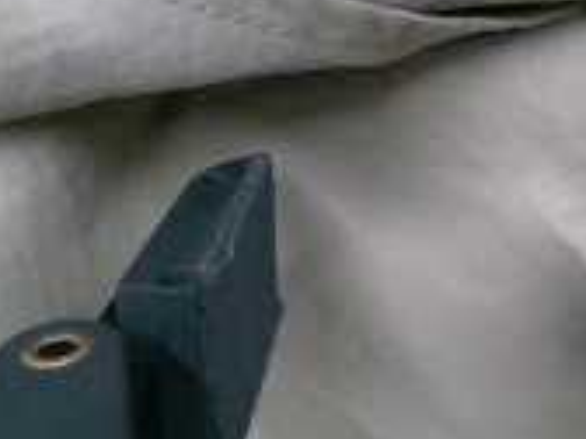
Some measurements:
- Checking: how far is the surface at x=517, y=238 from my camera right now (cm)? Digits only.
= 10.4
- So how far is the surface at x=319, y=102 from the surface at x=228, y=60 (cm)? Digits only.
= 1.6
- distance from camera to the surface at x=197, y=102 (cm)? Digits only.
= 12.4
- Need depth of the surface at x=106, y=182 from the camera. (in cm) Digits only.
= 11.3
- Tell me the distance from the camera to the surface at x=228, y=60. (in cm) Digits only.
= 11.5
